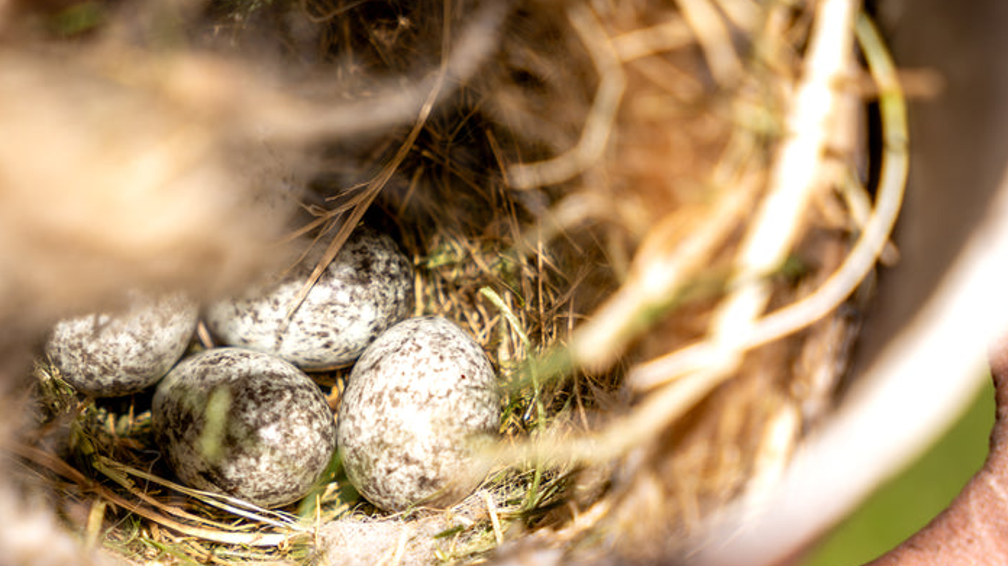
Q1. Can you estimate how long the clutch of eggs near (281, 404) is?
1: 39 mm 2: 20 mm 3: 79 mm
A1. 1

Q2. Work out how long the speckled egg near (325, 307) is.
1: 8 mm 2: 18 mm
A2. 2

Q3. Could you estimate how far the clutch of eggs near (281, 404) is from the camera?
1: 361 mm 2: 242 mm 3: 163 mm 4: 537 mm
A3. 3

